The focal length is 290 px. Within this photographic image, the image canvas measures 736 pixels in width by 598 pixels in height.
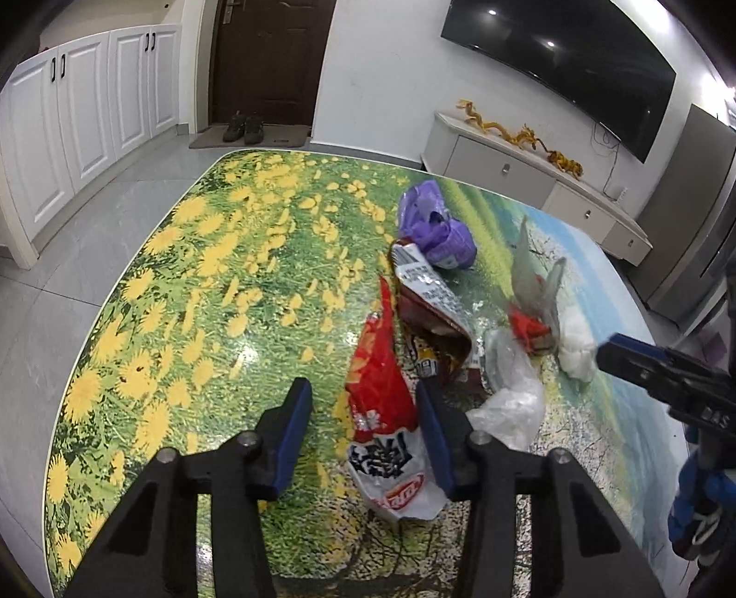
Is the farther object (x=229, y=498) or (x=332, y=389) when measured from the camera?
(x=332, y=389)

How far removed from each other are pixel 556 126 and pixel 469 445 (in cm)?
180.0

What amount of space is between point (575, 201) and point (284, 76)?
79.01 inches

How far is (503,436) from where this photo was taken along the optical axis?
102mm

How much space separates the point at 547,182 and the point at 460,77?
0.680 m

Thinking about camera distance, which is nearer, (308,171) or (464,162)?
(308,171)

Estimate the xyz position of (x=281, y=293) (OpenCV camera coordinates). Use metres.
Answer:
(-0.052, -0.004, 0.165)

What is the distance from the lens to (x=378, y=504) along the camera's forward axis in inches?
3.47

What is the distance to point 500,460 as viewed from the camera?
6.4 centimetres

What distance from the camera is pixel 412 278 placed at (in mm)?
143

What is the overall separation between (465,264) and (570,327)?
9.0cm

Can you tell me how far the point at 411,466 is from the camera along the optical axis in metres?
0.097

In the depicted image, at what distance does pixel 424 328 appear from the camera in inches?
5.11

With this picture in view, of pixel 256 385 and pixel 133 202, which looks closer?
pixel 256 385

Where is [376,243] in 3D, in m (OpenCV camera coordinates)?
(0.006, -0.043, 0.215)

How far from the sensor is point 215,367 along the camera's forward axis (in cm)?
12.6

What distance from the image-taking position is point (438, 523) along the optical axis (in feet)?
0.314

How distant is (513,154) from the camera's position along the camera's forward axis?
106.1 cm

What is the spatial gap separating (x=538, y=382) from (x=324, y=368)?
11.2 centimetres

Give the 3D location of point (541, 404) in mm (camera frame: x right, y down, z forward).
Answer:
(86, 51, 114)

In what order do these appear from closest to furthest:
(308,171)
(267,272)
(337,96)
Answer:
(267,272)
(308,171)
(337,96)

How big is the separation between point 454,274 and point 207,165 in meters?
1.526

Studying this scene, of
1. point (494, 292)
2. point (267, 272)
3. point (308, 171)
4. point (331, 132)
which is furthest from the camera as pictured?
point (331, 132)
